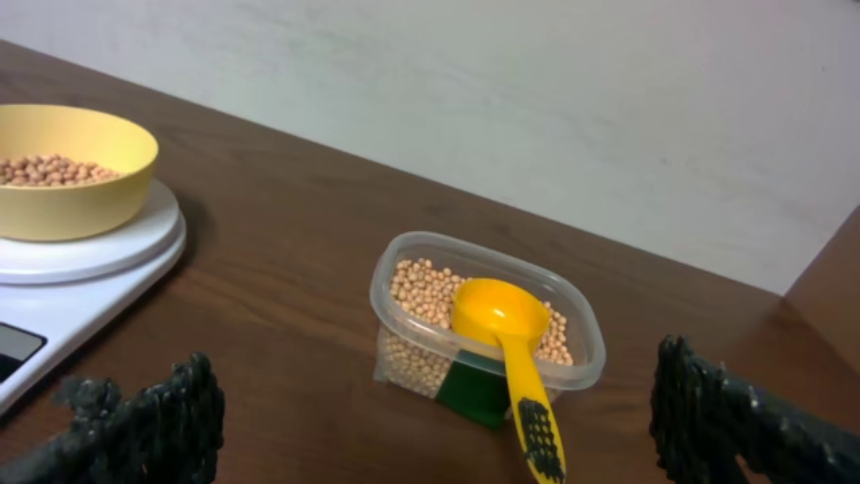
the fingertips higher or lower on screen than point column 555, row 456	higher
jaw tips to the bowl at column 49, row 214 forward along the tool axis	0.15 metres
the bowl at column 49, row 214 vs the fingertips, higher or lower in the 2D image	higher
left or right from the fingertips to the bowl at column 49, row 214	left
